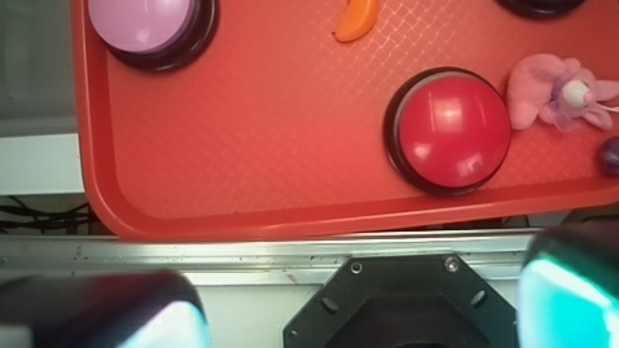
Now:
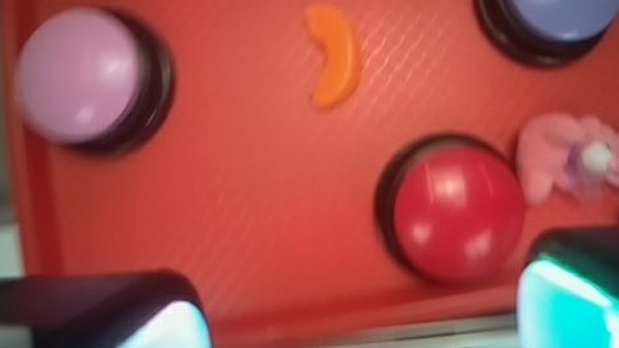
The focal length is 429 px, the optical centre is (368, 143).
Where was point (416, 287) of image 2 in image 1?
[415, 196]
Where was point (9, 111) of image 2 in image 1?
[75, 32]
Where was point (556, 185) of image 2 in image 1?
[540, 117]
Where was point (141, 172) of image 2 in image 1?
[187, 89]
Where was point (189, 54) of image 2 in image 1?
out of view
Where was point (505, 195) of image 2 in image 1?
[495, 121]
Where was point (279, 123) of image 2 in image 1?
[306, 54]
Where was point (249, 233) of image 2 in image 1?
[275, 146]
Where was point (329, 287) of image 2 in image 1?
[341, 196]
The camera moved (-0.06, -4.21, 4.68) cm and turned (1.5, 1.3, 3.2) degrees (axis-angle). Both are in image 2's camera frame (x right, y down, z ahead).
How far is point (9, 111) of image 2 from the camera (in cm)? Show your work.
Match in image 1: (75, 32)
Lens distortion: too large to triangulate
Depth ≈ 25.6 cm
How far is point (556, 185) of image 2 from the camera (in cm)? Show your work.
Match in image 1: (540, 117)
Lens distortion: small
With the camera's turn undone = (540, 117) rotated by (-1.5, -1.3, -3.2) degrees = (527, 119)
Disparity in y = 119 − 185 = -66 px
Pixels from centre = 119 − 143 = -24 px
Depth = (focal length × move down − pixels from centre × move ahead) ÷ disparity = (429 × (-4.21) − (-24) × 4.68) ÷ (-66) = (-1806.09 − (-112.32)) ÷ (-66) = -1693.77 ÷ (-66) = 25.7 cm
